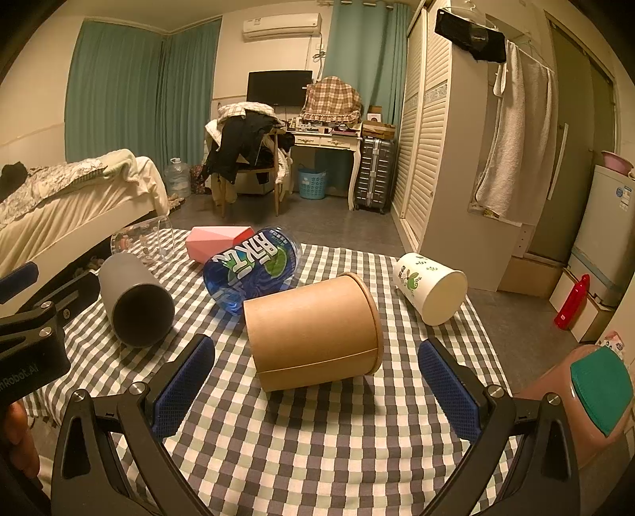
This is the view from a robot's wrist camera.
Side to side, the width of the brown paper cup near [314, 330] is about 8.6 centimetres.
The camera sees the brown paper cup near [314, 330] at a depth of 15.2 centimetres.
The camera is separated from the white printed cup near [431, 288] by 23.2 centimetres.
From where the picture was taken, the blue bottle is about 22.7 centimetres away.
